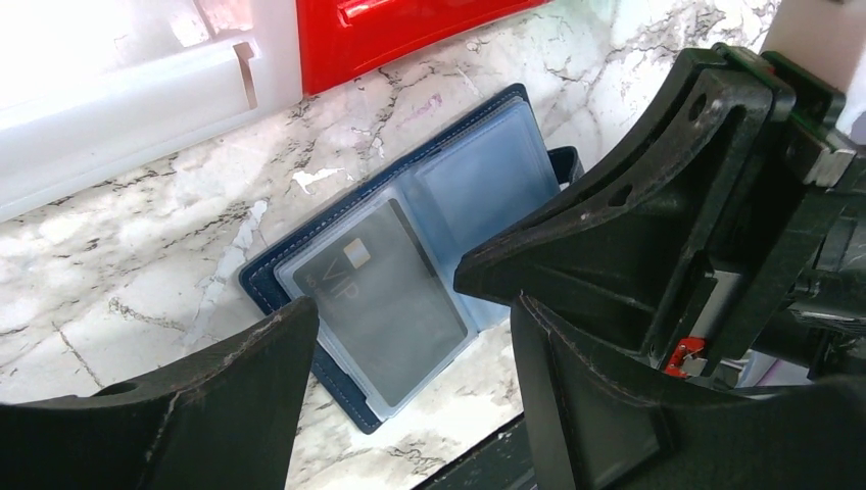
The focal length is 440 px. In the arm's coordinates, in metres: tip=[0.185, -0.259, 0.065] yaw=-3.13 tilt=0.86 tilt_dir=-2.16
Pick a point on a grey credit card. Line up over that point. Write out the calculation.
Grey credit card: pixel (371, 281)
Where the gripper would land: (357, 276)
Error right in the image ≈ 0.007 m
Error up in the image ≈ -0.004 m
Image right, in the arm's axes = (cos(yaw), sin(yaw)) = (cos(-3.13), sin(-3.13)) = (-1.000, -0.012)
Image up, in the arm's axes = (-sin(yaw), cos(yaw)) = (0.012, -1.000)
Move = error right × image right + error up × image up = 0.007 × (-1.000, -0.012) + (-0.004) × (0.012, -1.000) = (-0.007, 0.004) m
Goal = tip + move = (0.185, -0.259) + (-0.007, 0.004) = (0.178, -0.255) m
Distance to move = √((-0.007)² + 0.004²) = 0.008 m
Lined up already (within 0.02 m)? 0.008 < 0.02, so yes
